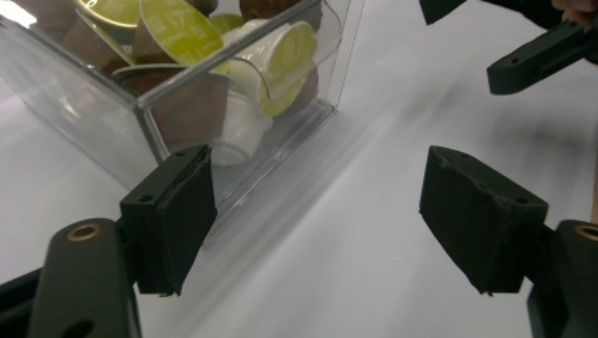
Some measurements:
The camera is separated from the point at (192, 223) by three inches.
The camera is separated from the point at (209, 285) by seven inches.
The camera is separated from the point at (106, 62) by six inches.
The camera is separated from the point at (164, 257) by three inches.
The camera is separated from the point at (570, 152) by ten inches.
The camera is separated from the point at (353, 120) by ten inches.
